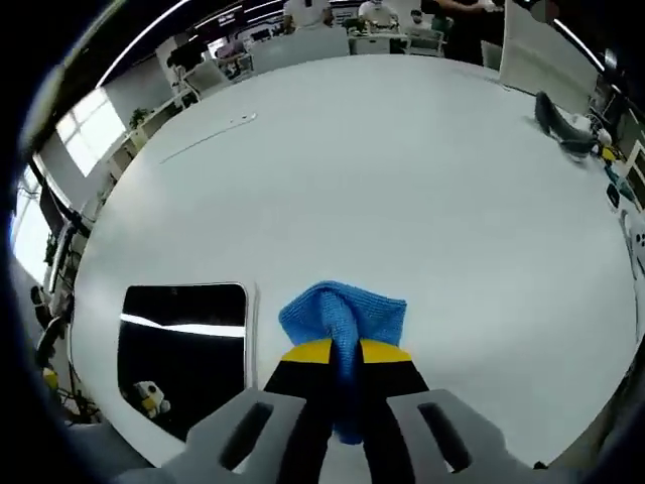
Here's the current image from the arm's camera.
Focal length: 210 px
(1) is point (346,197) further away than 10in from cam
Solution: No
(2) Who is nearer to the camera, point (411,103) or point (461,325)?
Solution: Point (461,325) is nearer the lens.
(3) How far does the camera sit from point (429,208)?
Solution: About 6.7in.
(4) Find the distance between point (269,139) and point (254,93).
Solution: Estimated: 15.4in.
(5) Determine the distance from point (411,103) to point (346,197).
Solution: Somewhere around 10.0in.
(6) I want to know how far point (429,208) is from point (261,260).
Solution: I'd say 6.0in.
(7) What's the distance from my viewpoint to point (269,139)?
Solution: It's roughly 11.1in from the lens.
